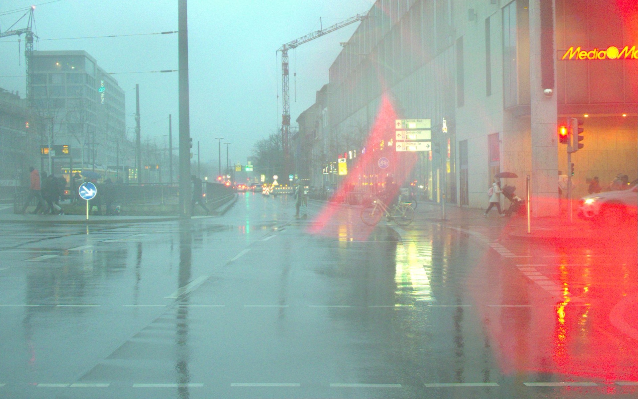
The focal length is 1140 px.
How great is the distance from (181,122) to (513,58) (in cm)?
1787

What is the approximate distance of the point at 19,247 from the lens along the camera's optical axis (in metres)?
38.8

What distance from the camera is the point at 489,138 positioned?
184 ft

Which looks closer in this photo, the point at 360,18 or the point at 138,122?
the point at 138,122

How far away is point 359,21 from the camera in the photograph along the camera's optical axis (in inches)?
2221

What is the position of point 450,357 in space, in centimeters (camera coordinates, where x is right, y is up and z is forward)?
(661, -794, 5618)

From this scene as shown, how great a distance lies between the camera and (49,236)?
128 feet

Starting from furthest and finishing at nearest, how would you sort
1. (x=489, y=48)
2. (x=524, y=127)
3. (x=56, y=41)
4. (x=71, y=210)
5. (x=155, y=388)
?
(x=489, y=48) > (x=524, y=127) > (x=71, y=210) > (x=56, y=41) > (x=155, y=388)

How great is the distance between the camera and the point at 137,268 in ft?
130

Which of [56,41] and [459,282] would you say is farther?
[459,282]

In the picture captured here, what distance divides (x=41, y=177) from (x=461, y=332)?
2495 centimetres

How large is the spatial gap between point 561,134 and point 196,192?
1471 cm

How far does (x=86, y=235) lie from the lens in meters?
39.4

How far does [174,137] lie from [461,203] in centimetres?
2095

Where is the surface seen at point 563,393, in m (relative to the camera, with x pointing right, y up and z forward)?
(1.71, -1.37, 7.90)

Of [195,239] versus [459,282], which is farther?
[459,282]

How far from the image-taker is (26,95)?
127 ft

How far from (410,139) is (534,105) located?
31.3ft

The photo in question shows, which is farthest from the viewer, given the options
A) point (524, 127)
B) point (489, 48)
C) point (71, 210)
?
point (489, 48)

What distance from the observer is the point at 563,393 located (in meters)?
7.89

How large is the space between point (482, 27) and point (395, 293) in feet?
46.0

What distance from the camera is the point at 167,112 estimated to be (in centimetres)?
3975

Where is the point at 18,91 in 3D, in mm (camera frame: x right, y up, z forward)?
(-10143, 3496, 38655)
